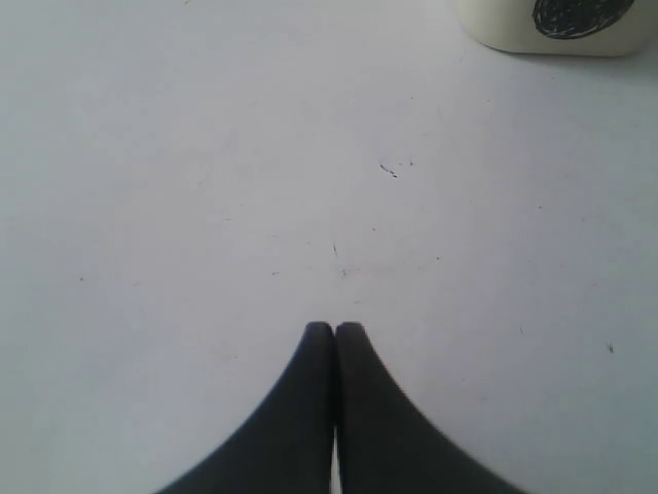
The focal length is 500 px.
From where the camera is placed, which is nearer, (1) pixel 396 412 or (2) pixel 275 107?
(1) pixel 396 412

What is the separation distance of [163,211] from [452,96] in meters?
0.21

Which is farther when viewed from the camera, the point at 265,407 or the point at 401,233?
the point at 401,233

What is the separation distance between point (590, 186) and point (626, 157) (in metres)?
0.04

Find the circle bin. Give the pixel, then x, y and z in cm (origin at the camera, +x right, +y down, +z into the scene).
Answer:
(555,25), at (16.2, -14.1, 36.2)

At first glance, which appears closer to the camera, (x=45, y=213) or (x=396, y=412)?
(x=396, y=412)

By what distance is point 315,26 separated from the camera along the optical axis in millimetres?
414

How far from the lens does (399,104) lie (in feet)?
1.15

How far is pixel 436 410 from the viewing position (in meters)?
0.21

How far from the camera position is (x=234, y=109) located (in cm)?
33.9

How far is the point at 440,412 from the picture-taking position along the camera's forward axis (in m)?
0.21

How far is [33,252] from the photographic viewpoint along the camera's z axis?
0.25 metres

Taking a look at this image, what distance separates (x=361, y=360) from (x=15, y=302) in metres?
0.21

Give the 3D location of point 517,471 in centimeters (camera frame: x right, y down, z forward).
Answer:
(7.4, 9.5, 19.7)

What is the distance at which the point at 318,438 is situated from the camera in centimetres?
7.2

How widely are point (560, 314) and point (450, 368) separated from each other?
0.215 ft

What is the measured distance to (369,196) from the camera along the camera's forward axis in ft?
0.96

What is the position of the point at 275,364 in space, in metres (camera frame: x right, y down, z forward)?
(-0.023, 0.061, 0.221)
